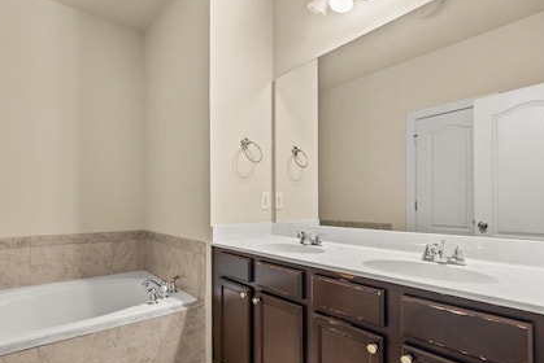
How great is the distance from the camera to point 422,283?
103 cm

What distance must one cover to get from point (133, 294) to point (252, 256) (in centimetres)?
126

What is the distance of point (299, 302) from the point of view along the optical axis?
139 cm

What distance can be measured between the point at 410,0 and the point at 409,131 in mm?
616

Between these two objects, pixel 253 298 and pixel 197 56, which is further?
pixel 197 56

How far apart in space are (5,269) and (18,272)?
0.08 m

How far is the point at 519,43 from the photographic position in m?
1.42

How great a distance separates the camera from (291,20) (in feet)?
7.45

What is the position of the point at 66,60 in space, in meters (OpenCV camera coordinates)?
(-1.60, -0.94, 2.31)

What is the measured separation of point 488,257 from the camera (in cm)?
141

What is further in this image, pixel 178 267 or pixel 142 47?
pixel 142 47

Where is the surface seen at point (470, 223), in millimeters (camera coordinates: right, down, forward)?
(838, 194, 1483)

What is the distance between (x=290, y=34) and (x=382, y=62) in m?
0.73

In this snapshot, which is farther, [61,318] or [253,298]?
[61,318]

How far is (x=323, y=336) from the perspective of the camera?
50.8 inches

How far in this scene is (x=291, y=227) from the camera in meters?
2.17

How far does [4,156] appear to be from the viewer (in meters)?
1.96

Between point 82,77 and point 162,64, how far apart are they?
0.65 metres

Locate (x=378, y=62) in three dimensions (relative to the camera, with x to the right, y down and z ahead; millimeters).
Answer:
(553, -634, 1876)

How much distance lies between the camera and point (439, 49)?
1658mm

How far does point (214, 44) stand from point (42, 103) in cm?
137

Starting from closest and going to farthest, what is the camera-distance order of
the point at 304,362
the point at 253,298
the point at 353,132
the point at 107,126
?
1. the point at 304,362
2. the point at 253,298
3. the point at 353,132
4. the point at 107,126

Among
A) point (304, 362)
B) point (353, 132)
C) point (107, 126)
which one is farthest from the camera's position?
point (107, 126)
